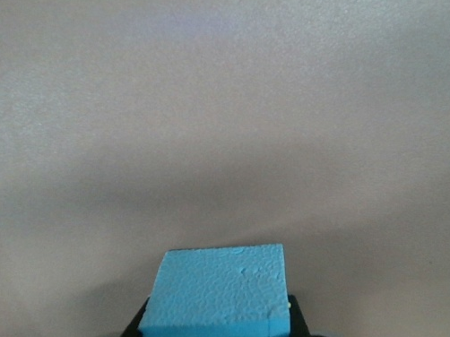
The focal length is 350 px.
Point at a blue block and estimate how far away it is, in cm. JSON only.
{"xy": [216, 325], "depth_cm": 12.3}
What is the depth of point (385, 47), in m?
0.146
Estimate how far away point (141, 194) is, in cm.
16.7
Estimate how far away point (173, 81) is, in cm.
15.3
